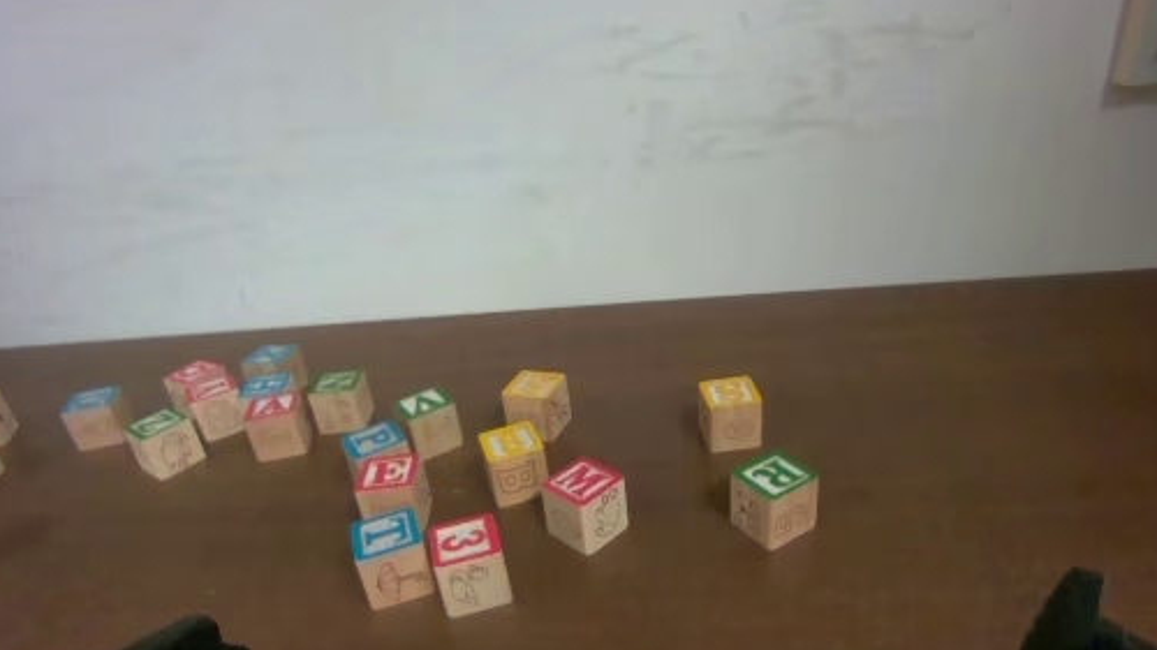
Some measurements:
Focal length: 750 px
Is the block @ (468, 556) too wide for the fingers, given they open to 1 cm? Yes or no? Yes
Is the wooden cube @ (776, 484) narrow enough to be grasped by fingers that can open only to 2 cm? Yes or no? No
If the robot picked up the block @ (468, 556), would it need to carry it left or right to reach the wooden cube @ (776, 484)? right
